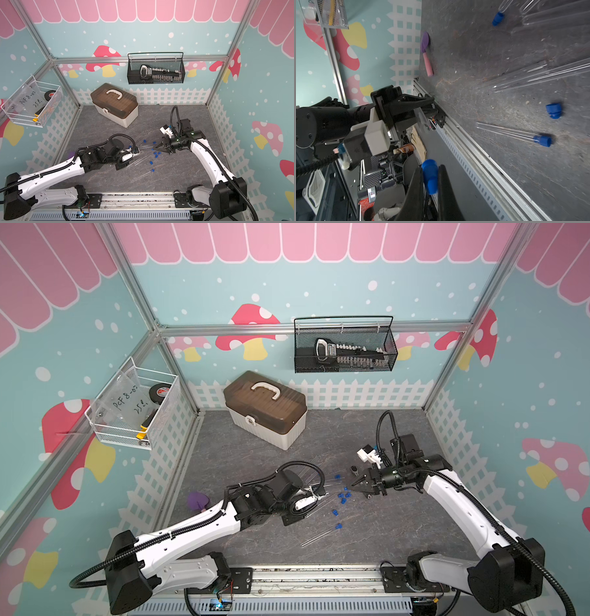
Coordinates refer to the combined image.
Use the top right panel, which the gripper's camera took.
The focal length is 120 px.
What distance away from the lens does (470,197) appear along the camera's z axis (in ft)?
1.442

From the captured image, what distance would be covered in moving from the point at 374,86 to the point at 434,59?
0.410 m

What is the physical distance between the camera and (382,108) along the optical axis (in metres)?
0.208

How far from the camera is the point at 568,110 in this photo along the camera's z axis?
206 millimetres

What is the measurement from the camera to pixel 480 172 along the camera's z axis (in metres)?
0.379

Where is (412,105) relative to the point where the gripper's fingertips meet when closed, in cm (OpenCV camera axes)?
(-4.4, -5.7, 11.9)

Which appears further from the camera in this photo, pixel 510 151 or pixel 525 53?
pixel 510 151

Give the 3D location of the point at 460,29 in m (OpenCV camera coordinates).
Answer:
(0.050, -0.225, 0.373)

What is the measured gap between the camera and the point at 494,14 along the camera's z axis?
0.910 feet

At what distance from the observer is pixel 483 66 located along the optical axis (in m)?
0.322

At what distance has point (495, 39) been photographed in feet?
0.934

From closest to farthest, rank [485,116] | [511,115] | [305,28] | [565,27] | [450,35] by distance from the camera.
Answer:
[565,27], [511,115], [485,116], [450,35], [305,28]

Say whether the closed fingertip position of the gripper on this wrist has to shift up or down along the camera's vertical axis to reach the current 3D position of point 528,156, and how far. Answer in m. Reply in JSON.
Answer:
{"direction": "down", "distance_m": 0.034}

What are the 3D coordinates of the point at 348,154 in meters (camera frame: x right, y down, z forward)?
(-0.113, 0.048, 0.136)

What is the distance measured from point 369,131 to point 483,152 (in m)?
0.312

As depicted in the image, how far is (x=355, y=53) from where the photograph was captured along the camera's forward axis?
57.3cm

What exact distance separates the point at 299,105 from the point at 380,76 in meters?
0.416

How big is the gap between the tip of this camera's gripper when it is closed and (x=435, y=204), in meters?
0.031

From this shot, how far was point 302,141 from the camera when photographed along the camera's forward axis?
0.159 metres

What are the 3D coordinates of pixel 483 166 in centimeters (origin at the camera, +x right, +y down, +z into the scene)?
(11.3, 14.6, 37.0)

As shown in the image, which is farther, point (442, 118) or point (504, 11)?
point (442, 118)

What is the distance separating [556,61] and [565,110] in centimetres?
7.1

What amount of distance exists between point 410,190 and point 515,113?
0.859 feet

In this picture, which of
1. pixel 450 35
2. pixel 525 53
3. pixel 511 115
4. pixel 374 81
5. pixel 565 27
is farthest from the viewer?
pixel 374 81

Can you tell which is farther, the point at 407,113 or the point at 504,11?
the point at 504,11

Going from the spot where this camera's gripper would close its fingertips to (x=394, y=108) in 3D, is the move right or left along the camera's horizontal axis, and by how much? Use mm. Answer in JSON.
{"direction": "left", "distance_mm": 76}

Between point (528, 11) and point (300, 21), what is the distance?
0.777 meters
